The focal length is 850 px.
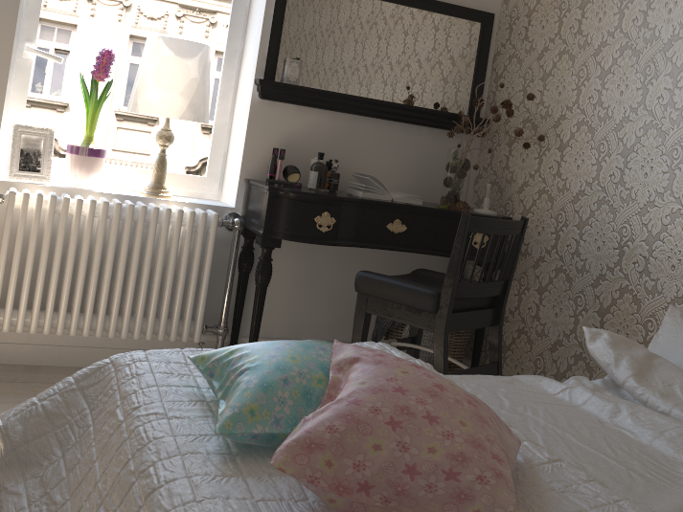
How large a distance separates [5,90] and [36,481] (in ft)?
6.30

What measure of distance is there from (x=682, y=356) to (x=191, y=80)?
2064mm

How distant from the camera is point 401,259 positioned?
388cm

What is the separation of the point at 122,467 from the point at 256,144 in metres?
2.25

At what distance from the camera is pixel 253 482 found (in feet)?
4.24

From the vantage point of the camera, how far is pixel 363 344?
212 centimetres

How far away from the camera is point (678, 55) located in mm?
2801

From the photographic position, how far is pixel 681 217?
9.06 feet

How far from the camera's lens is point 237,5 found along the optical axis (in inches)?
143

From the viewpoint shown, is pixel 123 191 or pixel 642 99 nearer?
pixel 642 99

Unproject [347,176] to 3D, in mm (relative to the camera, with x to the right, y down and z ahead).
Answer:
(25, -349, 3711)

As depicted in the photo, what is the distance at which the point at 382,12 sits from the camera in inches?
143

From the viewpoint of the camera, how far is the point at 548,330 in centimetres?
337

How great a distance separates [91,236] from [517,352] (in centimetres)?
178

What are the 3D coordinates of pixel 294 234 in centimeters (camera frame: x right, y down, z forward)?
(-18, -8, 323)

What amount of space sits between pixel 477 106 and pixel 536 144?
11.6 inches

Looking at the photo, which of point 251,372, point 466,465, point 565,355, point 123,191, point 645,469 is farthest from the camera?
point 123,191

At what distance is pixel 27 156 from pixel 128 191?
0.44 m

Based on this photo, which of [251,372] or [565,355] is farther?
[565,355]

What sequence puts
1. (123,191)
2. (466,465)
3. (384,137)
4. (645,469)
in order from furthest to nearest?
1. (384,137)
2. (123,191)
3. (645,469)
4. (466,465)

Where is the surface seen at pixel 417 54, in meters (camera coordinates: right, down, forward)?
(0.34, -0.91, 3.73)

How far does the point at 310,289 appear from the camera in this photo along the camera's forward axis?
374 centimetres
